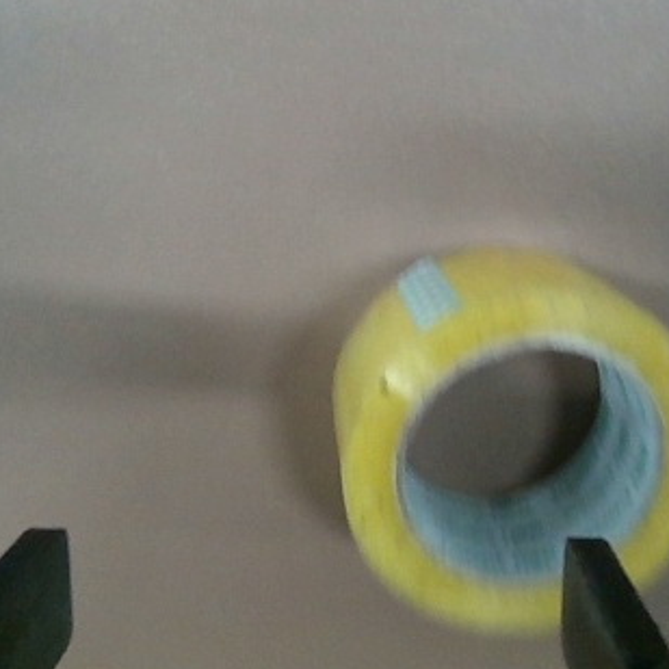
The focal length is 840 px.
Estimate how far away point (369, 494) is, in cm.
23.3
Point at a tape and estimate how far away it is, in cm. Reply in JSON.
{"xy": [473, 559], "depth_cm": 25.4}
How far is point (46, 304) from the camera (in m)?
0.263
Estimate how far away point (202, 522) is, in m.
0.285
